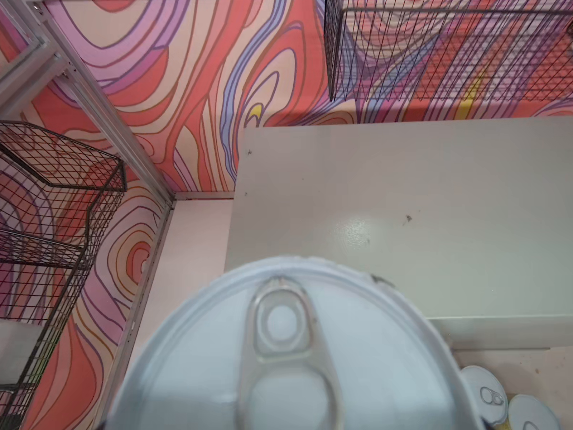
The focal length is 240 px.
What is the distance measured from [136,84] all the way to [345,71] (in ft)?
1.323

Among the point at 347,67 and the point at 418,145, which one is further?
the point at 347,67

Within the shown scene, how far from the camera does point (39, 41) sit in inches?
14.85

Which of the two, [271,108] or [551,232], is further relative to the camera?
[271,108]

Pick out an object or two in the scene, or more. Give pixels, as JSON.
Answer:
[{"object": "can", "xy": [281, 353]}]

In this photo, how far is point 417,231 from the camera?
0.215m

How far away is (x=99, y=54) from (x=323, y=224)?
0.498 m

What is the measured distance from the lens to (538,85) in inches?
17.56

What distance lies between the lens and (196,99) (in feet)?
1.618

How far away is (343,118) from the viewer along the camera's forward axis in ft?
1.709

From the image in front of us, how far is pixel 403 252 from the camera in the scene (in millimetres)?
206

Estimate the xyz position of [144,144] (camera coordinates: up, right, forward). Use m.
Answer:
(0.160, -0.343, 0.590)

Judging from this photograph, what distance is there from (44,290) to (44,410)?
7.29 inches

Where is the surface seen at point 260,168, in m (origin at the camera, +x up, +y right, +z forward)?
(0.048, -0.028, 0.262)

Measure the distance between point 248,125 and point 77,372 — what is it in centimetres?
56.2

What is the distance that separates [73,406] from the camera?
1.502 ft

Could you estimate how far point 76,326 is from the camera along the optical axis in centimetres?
46.2

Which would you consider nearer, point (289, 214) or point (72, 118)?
point (289, 214)
